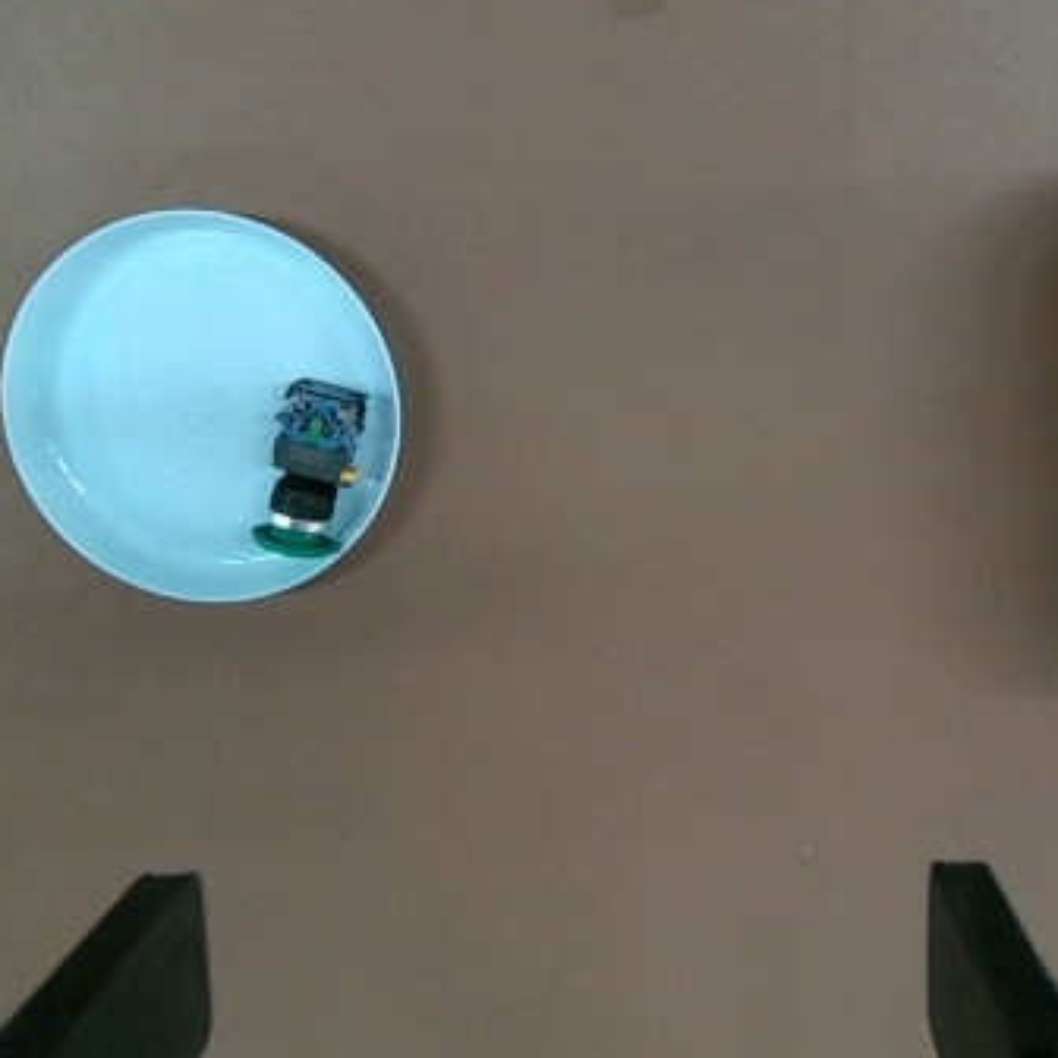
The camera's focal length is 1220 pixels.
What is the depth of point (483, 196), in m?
0.557
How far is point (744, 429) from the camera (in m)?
0.578
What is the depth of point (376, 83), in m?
0.547
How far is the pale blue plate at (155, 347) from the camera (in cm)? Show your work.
Actual size ≈ 18.3 cm
Edges: (1, 406), (398, 406)
Size in pixels = 398 - 1 = 397 px
Distance from the camera = focal length * actual size / size in pixels = 1220 * 18.3 / 397 = 56.2 cm
